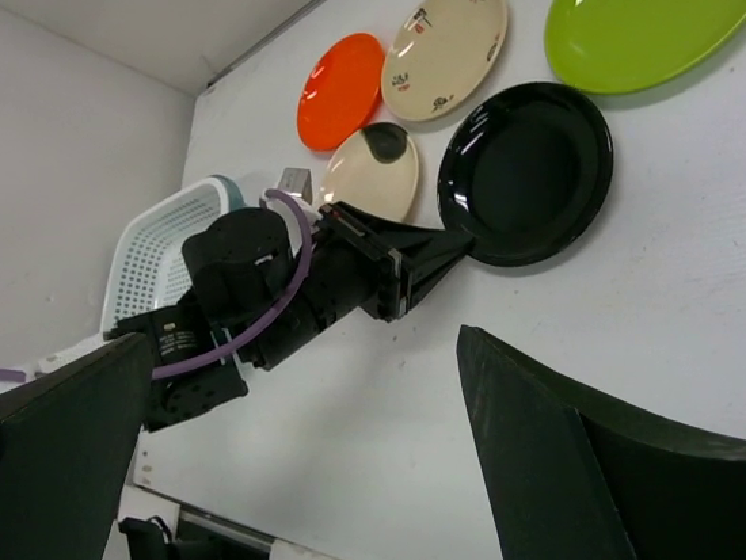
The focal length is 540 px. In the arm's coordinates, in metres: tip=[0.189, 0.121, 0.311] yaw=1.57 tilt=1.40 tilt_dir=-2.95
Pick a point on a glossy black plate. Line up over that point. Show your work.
Glossy black plate: pixel (526, 167)
Spot straight below the gripper: (668, 433)
Offset right in the image: about -0.046 m
Offset up in the image: about 0.215 m
Image right, in the arm's axes = (cos(yaw), sin(yaw)) = (cos(1.57), sin(1.57)) = (0.001, 1.000)
Image up, in the arm's axes = (-sin(yaw), cos(yaw)) = (-1.000, 0.001)
Move = offset right * image right + offset up * image up = -0.046 * (0.001, 1.000) + 0.215 * (-1.000, 0.001) = (-0.215, -0.046) m
Goal = tip + move = (0.189, 0.121) + (-0.215, -0.046) = (-0.026, 0.075) m
Length of the move = sqrt((-0.215)^2 + (-0.046)^2) = 0.220 m
Lined up to begin with (within 0.02 m)? 0.220 >= 0.02, so no
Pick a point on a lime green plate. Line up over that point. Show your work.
Lime green plate: pixel (640, 11)
Spot straight below the gripper: (668, 433)
Offset right in the image: about 0.064 m (measured in the arm's xy plane; from this camera angle, the point appears left of the landing spot)
Offset up in the image: about 0.296 m
Image right, in the arm's axes = (cos(yaw), sin(yaw)) = (cos(1.57), sin(1.57)) = (0.001, 1.000)
Image up, in the arm's axes = (-sin(yaw), cos(yaw)) = (-1.000, 0.001)
Move = offset right * image right + offset up * image up = 0.064 * (0.001, 1.000) + 0.296 * (-1.000, 0.001) = (-0.296, 0.064) m
Goal = tip + move = (0.189, 0.121) + (-0.296, 0.064) = (-0.107, 0.185) m
Length of the move = sqrt((-0.296)^2 + 0.064^2) = 0.303 m
Lined up to begin with (within 0.02 m)? 0.303 >= 0.02, so no
